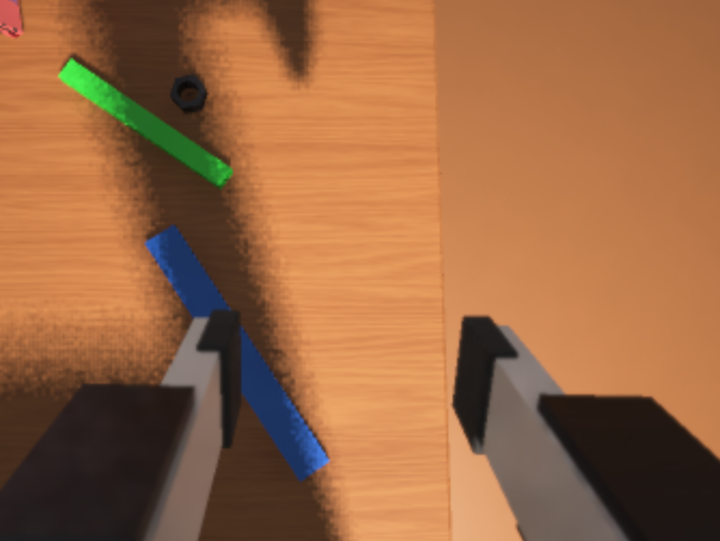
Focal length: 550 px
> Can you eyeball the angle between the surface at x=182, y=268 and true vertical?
89 degrees.
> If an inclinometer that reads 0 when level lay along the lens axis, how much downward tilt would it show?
80 degrees.
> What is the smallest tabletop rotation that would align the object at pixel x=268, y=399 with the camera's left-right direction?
56 degrees.
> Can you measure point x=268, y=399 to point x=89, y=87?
0.18 metres.
